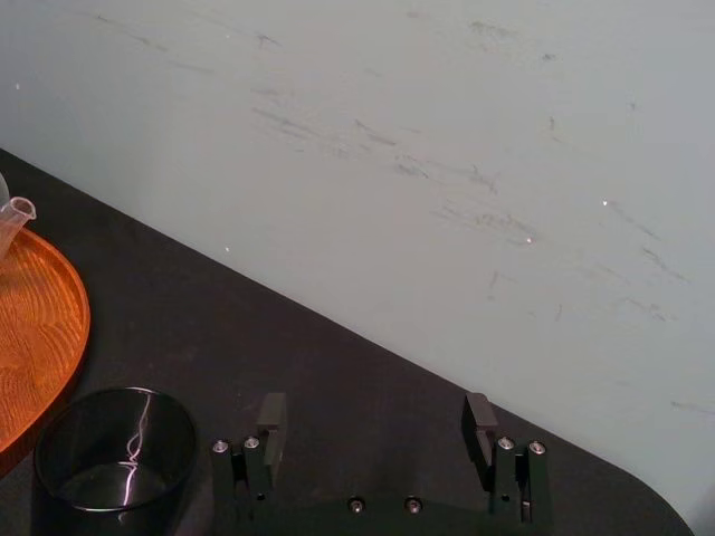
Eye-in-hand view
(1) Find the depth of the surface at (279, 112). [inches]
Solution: 15.7 inches
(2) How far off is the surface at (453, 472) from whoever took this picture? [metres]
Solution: 0.327 metres
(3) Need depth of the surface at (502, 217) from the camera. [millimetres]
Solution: 375 millimetres
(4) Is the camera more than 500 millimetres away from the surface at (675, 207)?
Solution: no
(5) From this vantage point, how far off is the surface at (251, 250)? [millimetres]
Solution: 456 millimetres
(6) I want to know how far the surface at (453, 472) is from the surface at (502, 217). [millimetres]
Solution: 210 millimetres
